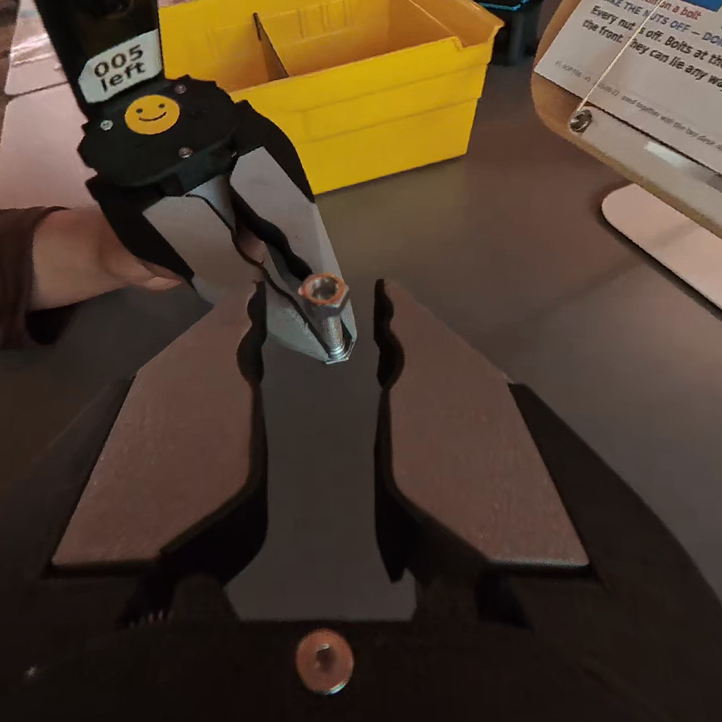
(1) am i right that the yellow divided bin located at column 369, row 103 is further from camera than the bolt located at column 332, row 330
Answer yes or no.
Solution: Yes.
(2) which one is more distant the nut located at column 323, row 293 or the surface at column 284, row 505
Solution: The surface at column 284, row 505.
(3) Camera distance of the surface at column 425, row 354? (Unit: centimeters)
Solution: 10.4 centimeters.
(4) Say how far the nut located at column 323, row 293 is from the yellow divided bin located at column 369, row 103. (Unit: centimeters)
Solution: 22.4 centimeters.
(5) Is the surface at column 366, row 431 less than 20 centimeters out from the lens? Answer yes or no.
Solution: No.
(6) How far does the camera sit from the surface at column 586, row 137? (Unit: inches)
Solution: 10.4 inches.
